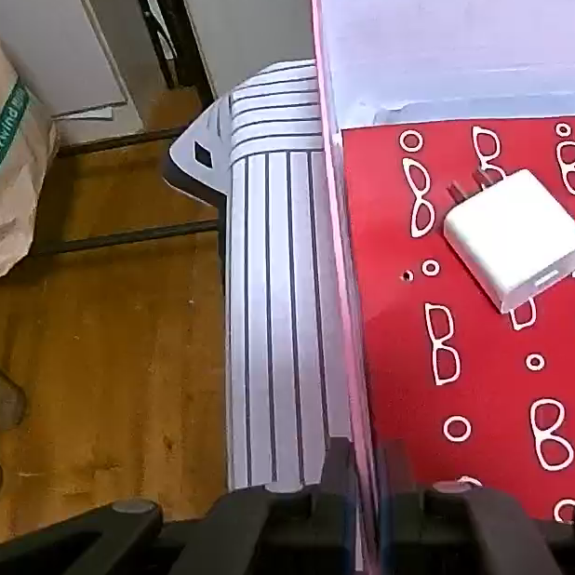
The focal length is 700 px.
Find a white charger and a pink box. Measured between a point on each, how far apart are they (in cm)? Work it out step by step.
White charger: pixel (514, 233), depth: about 26.2 cm
Pink box: pixel (544, 23), depth: about 28.0 cm
Offset in the image plane: about 9.7 cm
Depth offset = 28.0 - 26.2 = 1.8 cm
Total distance = sqrt(offset in the image plane^2 + depth offset^2) = sqrt(9.7^2 + 1.8^2) = 9.9 cm
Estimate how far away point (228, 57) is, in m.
1.080
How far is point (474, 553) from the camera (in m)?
0.087
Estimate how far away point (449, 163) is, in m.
0.298
